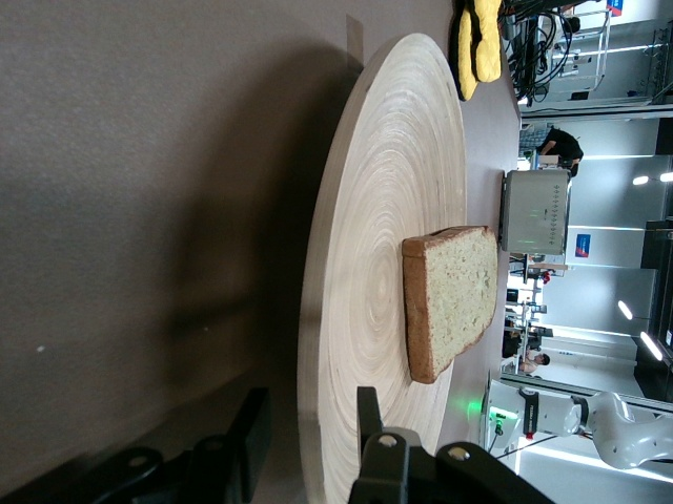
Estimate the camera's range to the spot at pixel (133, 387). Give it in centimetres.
Approximately 12.0 centimetres.

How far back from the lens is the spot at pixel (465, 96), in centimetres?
It's 49.2 centimetres away.

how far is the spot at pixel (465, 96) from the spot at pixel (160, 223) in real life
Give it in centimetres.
That's roughly 46.0 centimetres.

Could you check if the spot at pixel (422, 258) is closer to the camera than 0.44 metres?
yep

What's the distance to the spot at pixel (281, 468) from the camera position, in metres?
It's roughly 0.199 metres from the lens.

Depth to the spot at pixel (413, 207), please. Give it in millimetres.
Roughly 312 millimetres.

